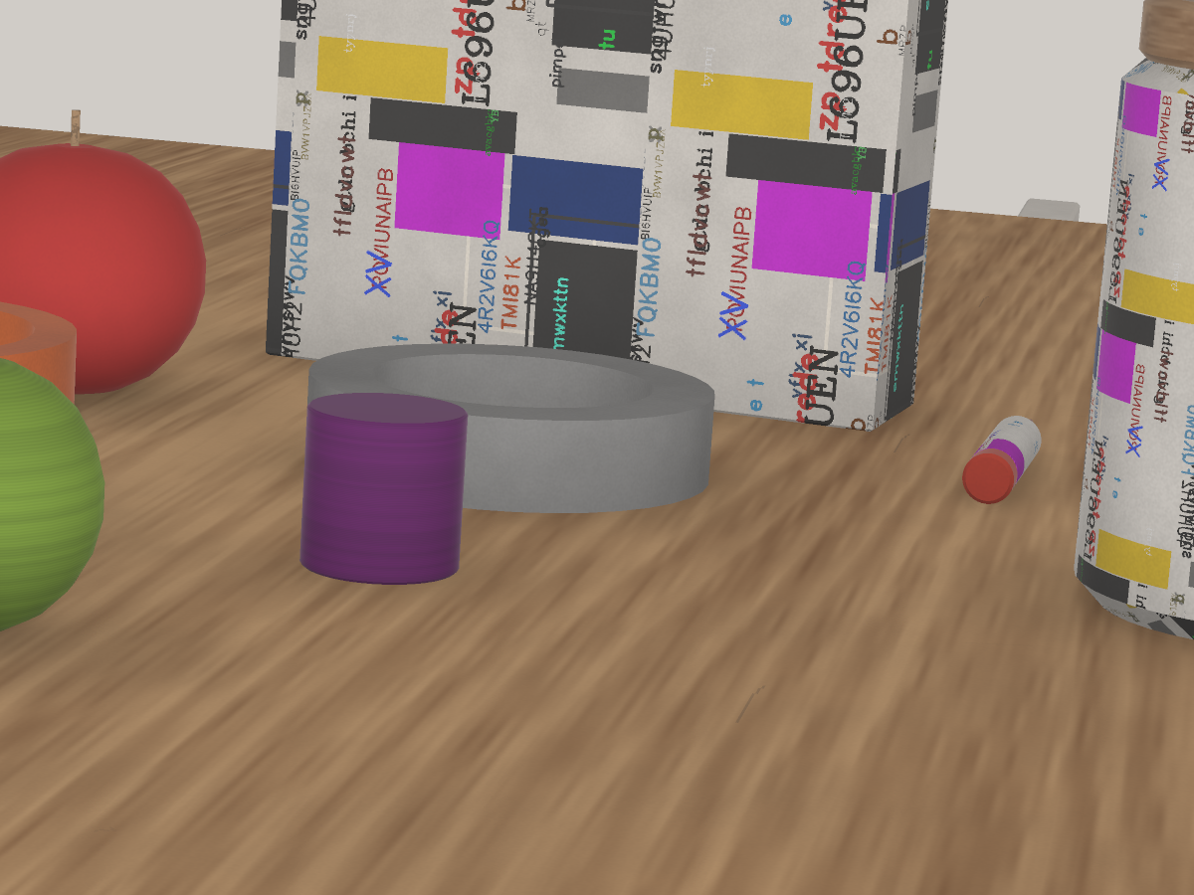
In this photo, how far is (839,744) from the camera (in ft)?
2.138

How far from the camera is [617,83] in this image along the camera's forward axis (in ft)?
3.220

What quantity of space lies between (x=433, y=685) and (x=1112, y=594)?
0.176m

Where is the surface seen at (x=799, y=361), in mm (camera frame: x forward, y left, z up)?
(977, -60, 25)

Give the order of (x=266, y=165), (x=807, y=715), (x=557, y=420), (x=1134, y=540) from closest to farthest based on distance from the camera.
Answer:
(x=807, y=715) → (x=1134, y=540) → (x=557, y=420) → (x=266, y=165)

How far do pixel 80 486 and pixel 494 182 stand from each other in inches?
13.62

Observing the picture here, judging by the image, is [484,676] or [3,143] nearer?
[484,676]

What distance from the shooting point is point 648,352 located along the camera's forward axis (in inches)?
39.07

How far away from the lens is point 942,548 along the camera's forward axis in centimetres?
82.9

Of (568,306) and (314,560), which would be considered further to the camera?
(568,306)

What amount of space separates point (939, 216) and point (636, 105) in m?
0.531

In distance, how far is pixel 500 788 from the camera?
0.609m

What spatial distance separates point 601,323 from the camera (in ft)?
3.267

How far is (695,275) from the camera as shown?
3.227ft

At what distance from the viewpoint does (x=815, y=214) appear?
0.968m

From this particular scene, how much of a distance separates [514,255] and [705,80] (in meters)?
0.081

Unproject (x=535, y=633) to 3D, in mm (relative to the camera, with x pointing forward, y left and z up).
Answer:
(720, 13, -41)

